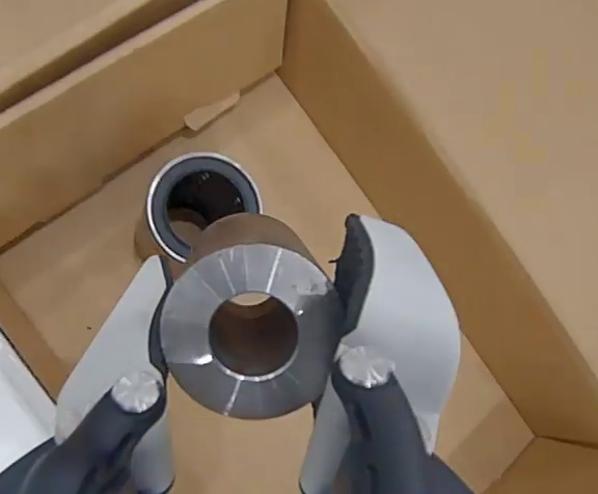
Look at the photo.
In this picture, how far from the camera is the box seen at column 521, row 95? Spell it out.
twenty-four centimetres
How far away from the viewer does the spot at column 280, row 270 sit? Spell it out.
eleven centimetres
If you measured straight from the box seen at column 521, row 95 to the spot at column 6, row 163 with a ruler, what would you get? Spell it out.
twenty-four centimetres
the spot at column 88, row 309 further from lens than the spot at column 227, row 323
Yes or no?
yes
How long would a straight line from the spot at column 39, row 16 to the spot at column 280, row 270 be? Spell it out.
twenty-four centimetres
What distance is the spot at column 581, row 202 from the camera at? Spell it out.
twenty-five centimetres
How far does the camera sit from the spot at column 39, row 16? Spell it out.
twenty-six centimetres
